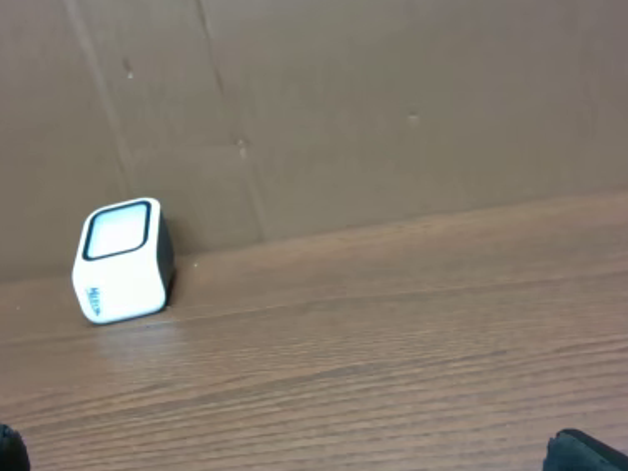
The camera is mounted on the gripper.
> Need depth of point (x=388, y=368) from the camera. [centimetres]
Close to 39.1 centimetres.
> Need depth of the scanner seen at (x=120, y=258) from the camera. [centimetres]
Close to 52.8 centimetres.
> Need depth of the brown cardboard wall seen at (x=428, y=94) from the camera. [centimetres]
Close to 56.2 centimetres.
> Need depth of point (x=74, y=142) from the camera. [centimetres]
Close to 63.0 centimetres.
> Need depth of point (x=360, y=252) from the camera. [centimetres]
Close to 57.1 centimetres.
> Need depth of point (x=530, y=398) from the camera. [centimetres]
Close to 33.7 centimetres.
